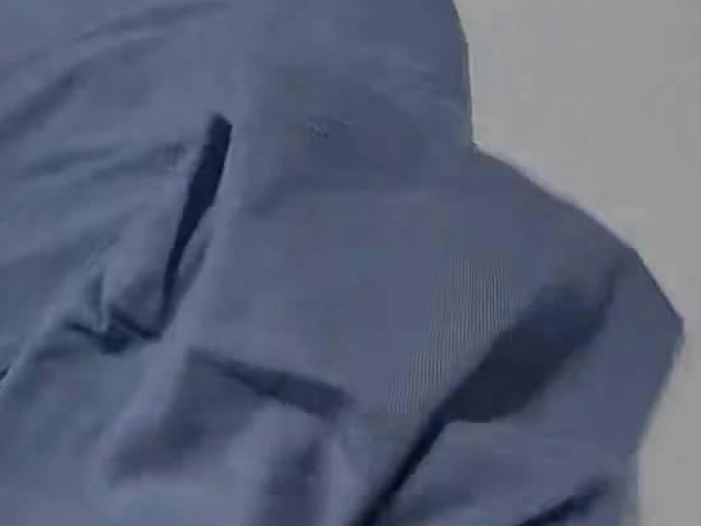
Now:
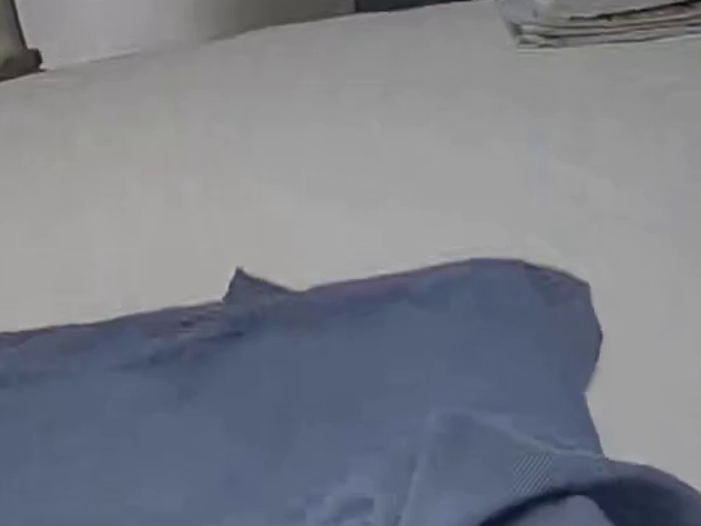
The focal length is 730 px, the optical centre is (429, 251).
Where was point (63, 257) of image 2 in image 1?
out of view
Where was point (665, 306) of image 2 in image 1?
out of view
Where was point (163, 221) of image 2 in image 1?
out of view
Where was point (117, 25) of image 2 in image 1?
out of view
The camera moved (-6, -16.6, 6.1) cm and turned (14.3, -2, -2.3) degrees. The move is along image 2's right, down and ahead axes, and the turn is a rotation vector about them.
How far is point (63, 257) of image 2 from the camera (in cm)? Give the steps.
Match in image 1: out of view, so can't triangulate
Depth ≈ 53.8 cm
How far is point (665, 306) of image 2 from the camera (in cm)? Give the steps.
Match in image 1: out of view, so can't triangulate
Depth ≈ 40.1 cm
